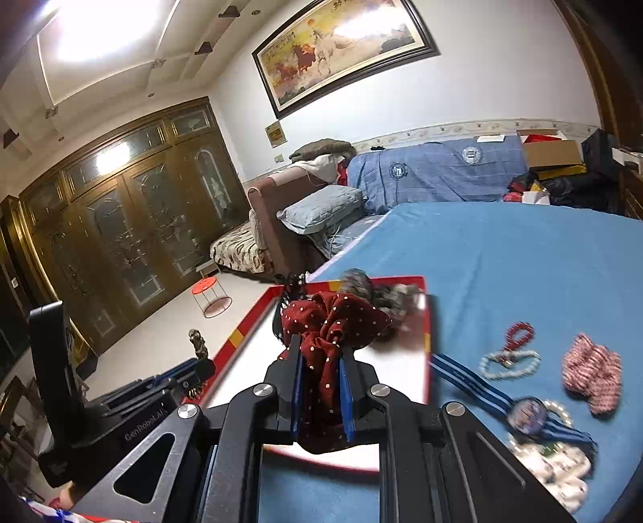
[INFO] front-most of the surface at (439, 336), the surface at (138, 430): The surface at (138, 430)
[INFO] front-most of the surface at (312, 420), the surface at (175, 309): The surface at (312, 420)
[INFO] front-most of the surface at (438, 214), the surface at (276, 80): The surface at (438, 214)
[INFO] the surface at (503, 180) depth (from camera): 108.1cm
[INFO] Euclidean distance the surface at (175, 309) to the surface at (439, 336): 311.2cm
